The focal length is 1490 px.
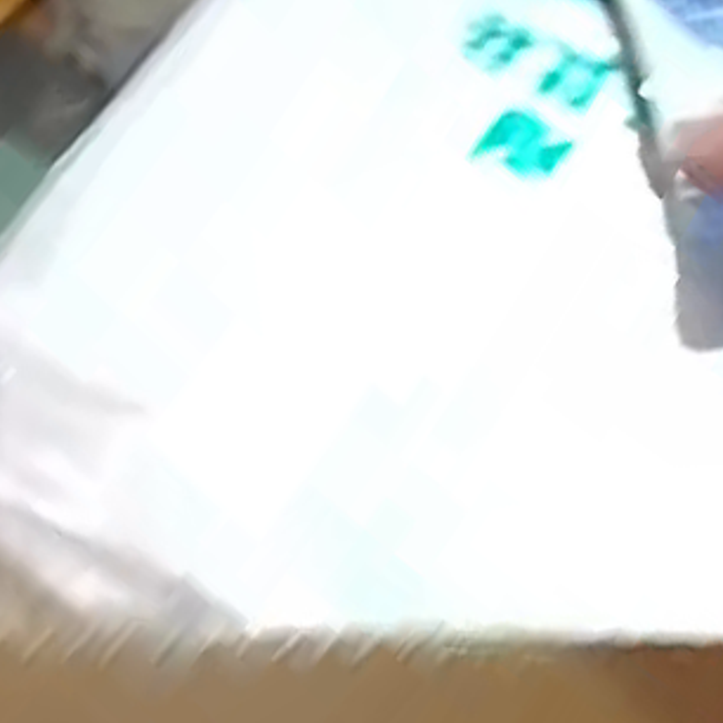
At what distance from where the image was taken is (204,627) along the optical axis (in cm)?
71.4

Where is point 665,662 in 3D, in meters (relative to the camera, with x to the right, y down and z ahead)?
(0.056, 0.056, 0.276)

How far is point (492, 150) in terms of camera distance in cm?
79.3

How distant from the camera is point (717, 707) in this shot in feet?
0.914

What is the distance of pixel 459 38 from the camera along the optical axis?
0.829 m

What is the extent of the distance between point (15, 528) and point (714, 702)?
55.0cm

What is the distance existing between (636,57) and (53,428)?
372mm

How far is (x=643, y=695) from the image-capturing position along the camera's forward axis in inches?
10.99

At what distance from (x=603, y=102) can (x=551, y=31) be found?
60 mm

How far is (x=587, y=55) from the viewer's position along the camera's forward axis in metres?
0.828

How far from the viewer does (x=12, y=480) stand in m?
0.808

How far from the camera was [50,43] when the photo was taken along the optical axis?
57.49 inches

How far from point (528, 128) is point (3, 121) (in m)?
0.796

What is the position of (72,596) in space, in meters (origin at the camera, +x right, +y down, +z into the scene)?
(-0.145, 0.118, 0.762)

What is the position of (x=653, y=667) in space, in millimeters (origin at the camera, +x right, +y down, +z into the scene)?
(54, 56, 276)

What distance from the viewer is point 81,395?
80.1 centimetres
